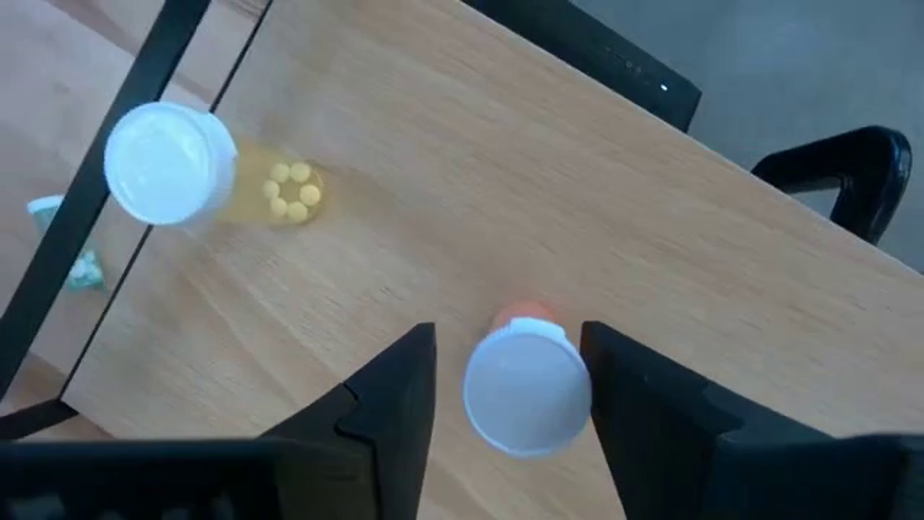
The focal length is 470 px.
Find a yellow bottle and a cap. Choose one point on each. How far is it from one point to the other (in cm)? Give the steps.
Yellow bottle: pixel (191, 172), depth ≈ 9.8 cm
Cap: pixel (527, 377), depth ≈ 9.2 cm
Difference across the image ≈ 8.2 cm
Depth difference = 9.8 − 9.2 = 0.6 cm
Straight-line distance = √(difference across the image² + depth difference²) = √(8.2² + 0.6²) = 8.2 cm
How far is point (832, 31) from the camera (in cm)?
86.2
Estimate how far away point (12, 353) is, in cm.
13.6
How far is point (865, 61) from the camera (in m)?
0.86
